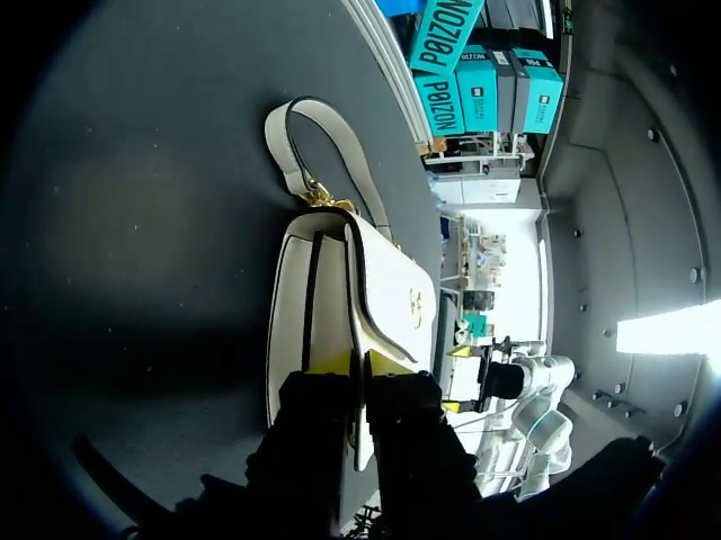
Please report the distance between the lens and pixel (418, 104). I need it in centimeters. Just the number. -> 71.0
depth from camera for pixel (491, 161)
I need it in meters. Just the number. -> 3.519
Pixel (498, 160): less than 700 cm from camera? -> yep
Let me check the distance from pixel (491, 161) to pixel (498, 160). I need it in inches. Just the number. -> 7.5
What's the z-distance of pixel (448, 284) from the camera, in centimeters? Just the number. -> 481.3
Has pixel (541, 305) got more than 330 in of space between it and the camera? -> nope
